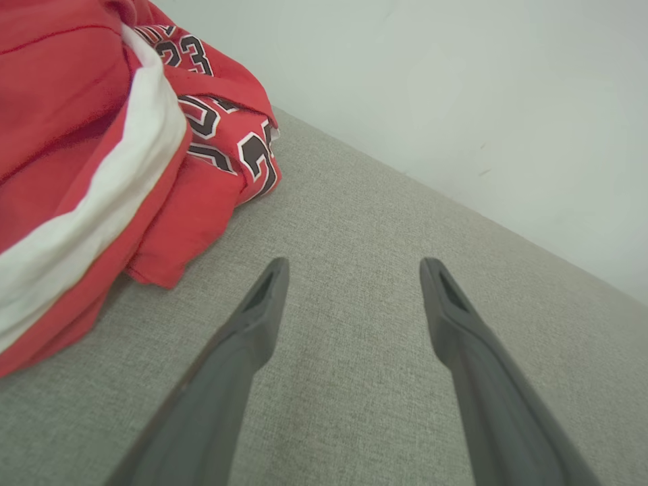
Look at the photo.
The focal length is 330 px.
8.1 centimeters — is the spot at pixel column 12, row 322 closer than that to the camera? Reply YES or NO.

NO

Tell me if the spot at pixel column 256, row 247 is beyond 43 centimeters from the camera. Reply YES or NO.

NO

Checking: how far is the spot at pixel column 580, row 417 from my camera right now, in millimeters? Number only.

211

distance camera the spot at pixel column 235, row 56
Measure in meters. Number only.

0.502

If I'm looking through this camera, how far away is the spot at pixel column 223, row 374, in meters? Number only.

0.070

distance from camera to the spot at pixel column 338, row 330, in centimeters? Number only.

18.9

